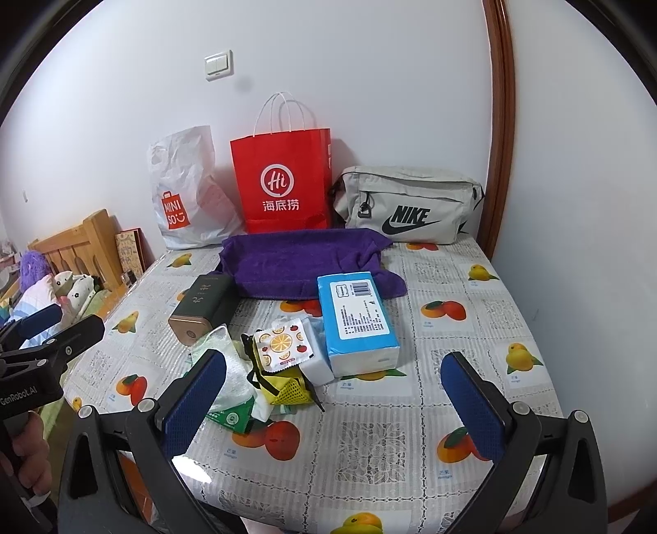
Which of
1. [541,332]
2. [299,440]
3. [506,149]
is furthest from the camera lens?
[506,149]

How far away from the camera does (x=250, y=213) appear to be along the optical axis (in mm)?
636

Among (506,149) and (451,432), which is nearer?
(451,432)

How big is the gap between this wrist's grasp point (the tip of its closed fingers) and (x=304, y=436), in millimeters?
200

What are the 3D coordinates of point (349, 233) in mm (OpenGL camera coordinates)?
(37, 110, -601)

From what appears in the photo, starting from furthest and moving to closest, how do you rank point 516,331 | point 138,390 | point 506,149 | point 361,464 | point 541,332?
point 506,149
point 541,332
point 516,331
point 138,390
point 361,464

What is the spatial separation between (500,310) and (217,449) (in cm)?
51.3

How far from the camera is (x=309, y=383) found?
0.974 ft

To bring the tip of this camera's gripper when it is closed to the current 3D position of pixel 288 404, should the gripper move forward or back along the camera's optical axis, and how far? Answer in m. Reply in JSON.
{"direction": "forward", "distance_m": 0.142}

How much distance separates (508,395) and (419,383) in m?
0.14

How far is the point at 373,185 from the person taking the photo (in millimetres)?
567

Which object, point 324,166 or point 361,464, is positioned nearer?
point 361,464

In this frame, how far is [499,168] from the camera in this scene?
57.7 centimetres

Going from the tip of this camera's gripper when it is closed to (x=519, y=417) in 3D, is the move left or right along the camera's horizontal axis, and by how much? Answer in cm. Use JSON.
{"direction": "right", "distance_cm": 5.7}

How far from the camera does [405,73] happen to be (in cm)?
49.1

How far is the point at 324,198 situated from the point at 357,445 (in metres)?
0.52

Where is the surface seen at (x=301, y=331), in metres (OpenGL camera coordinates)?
(-0.041, -0.066, -0.316)

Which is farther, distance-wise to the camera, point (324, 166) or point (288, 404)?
point (324, 166)

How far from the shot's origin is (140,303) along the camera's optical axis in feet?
1.48

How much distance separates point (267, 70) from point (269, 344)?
693 millimetres

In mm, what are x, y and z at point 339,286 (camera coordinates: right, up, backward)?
(8, -11, -388)

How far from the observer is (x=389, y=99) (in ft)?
1.78

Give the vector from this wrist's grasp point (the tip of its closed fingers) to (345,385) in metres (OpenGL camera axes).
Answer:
(0.015, -0.103, -0.184)

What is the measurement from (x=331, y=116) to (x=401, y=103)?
196mm

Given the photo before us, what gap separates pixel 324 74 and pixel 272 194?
14.37 inches

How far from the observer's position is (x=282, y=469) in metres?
0.22

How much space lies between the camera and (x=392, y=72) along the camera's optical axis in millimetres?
494
